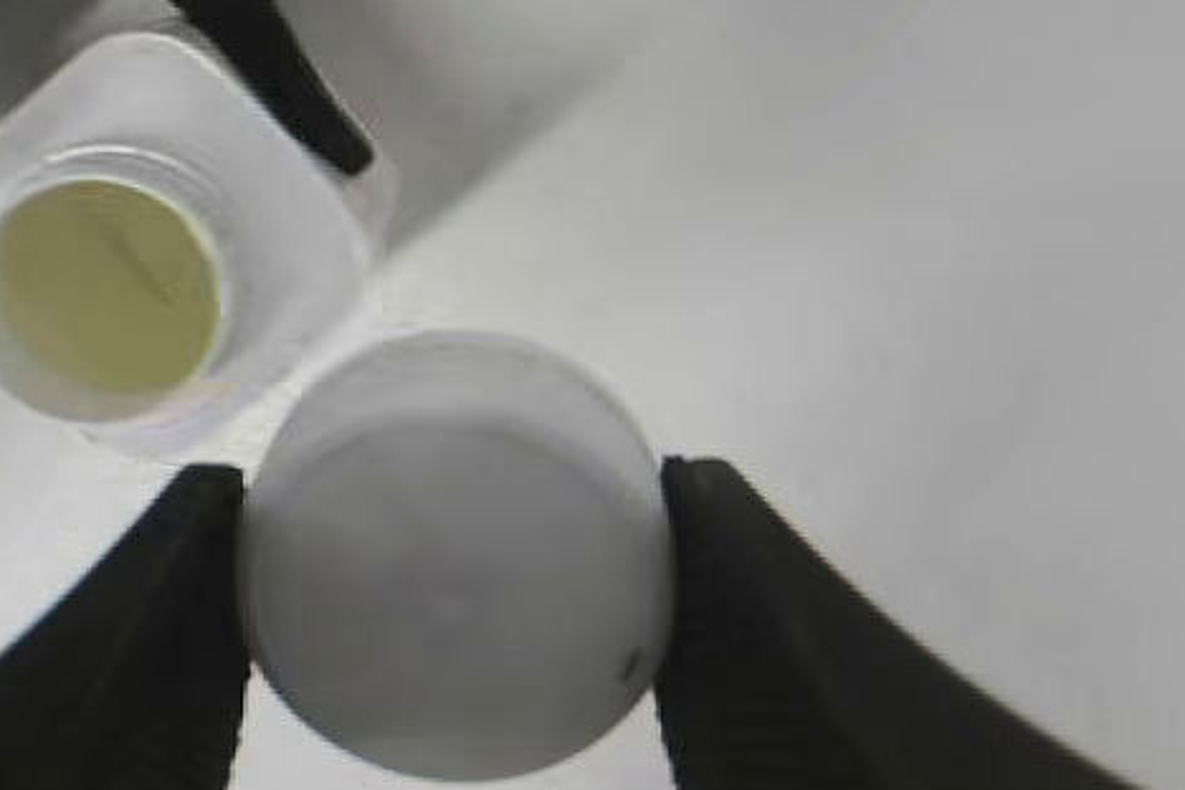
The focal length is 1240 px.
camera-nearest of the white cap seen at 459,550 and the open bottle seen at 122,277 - the white cap
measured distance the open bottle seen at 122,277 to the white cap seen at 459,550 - 0.075 meters
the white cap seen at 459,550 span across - 0.037 meters
